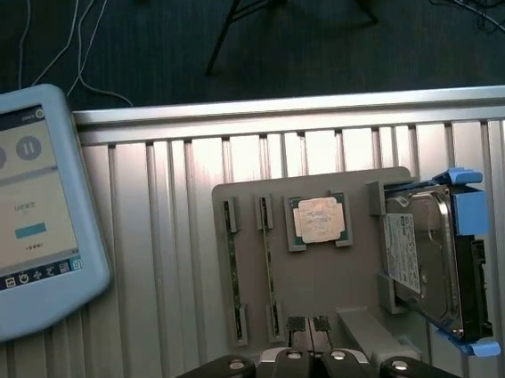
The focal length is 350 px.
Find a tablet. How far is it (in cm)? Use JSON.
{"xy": [36, 205], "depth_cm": 33.4}
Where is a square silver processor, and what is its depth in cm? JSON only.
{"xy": [318, 220], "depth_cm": 35.0}
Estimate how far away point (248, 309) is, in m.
0.359
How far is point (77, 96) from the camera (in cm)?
120.0
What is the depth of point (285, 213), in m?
0.353
